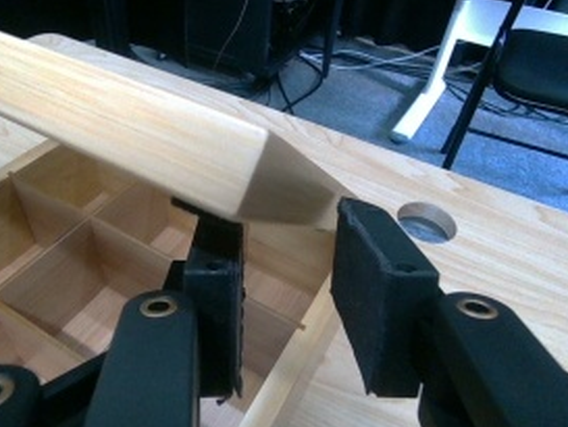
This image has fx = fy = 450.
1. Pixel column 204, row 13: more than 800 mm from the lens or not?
yes
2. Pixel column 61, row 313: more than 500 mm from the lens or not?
no
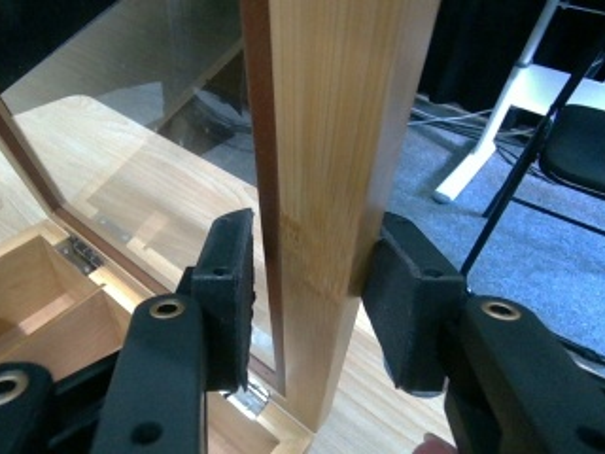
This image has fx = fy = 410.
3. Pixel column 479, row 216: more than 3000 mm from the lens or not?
no
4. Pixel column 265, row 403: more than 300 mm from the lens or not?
no
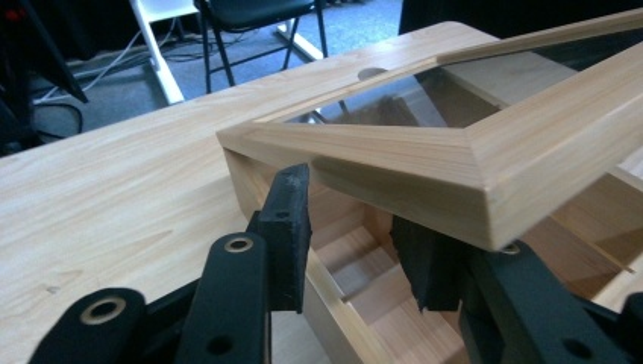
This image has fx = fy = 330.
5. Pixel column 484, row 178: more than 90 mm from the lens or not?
no
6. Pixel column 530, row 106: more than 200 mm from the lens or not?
no
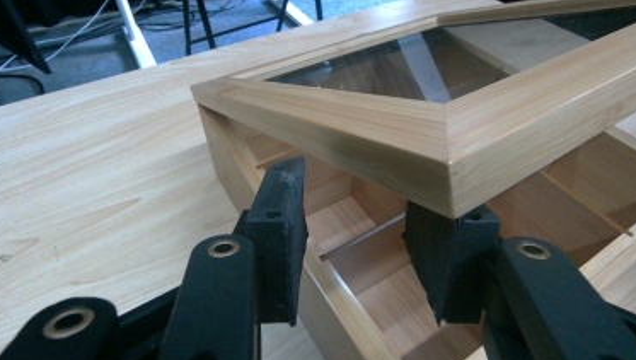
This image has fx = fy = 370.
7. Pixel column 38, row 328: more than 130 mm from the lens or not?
no
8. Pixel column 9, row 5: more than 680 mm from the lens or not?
yes
